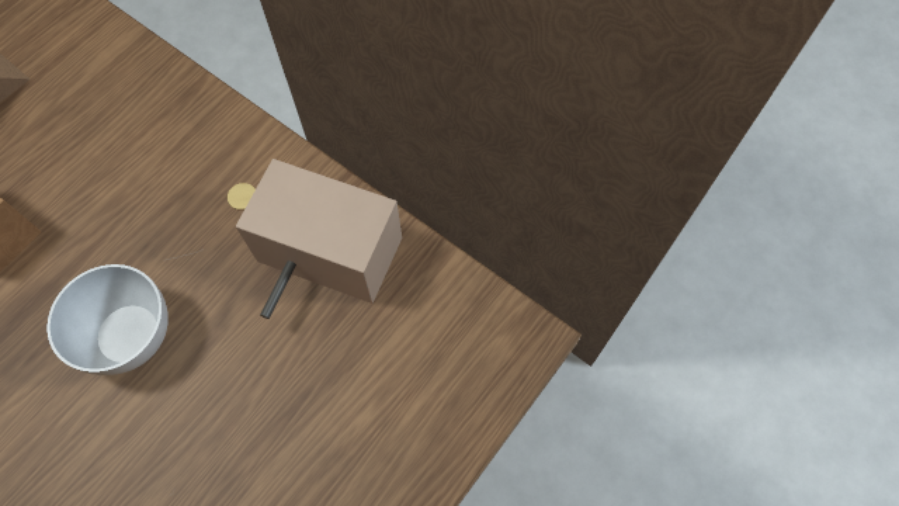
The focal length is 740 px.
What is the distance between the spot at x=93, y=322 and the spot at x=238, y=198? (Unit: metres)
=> 0.15
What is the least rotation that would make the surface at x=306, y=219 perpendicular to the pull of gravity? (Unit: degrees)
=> 0
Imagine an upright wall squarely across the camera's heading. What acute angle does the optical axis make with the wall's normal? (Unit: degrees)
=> 66
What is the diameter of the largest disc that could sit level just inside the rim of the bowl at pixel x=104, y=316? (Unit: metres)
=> 0.08
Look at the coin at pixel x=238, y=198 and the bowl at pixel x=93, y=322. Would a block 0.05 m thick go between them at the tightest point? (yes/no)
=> yes
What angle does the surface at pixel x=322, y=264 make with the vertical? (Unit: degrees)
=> 1
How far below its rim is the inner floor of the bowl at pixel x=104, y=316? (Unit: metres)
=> 0.04
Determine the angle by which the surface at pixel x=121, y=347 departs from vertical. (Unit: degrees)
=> 90
